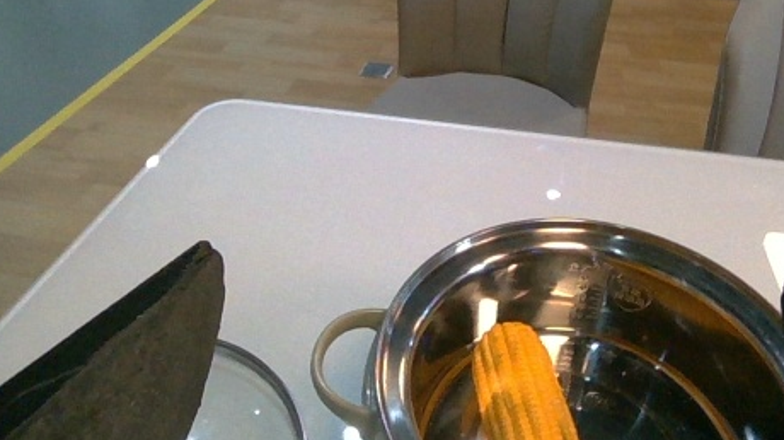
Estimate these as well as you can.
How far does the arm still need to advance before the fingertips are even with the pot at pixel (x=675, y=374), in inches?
8 in ahead.
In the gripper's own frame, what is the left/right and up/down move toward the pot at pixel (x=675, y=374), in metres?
It's 0.14 m right and 0.28 m down.
